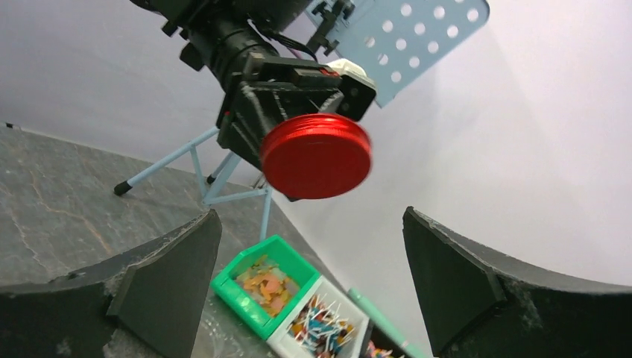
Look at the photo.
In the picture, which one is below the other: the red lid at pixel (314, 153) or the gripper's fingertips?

the gripper's fingertips

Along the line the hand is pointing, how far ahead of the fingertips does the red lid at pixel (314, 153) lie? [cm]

3.5

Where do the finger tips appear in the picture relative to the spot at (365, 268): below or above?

above

